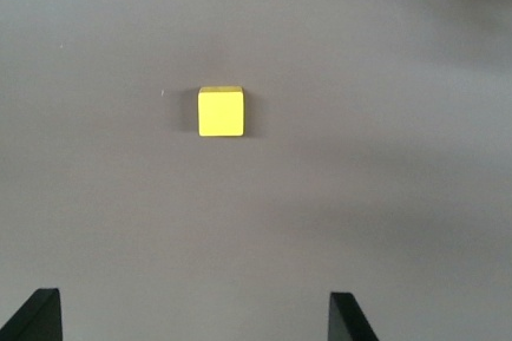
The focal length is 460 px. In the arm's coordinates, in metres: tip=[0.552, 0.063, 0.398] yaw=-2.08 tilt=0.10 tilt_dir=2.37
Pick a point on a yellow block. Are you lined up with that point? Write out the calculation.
Yellow block: at (220, 103)
Where the gripper would land: (224, 123)
Offset right in the image ≈ -0.006 m
Offset up in the image ≈ 0.023 m
Image right, in the arm's axes = (cos(yaw), sin(yaw)) = (cos(-2.08), sin(-2.08)) = (-0.487, -0.873)
Image up, in the arm's axes = (-sin(yaw), cos(yaw)) = (0.873, -0.487)
Move = offset right * image right + offset up * image up = -0.006 * (-0.487, -0.873) + 0.023 * (0.873, -0.487) = (0.023, -0.006) m
Target = tip + move = (0.552, 0.063) + (0.023, -0.006) = (0.575, 0.057) m
Distance to move = sqrt(0.023^2 + (-0.006)^2) = 0.024 m
Lined up (within 0.02 m)? 0.024 >= 0.02, so no
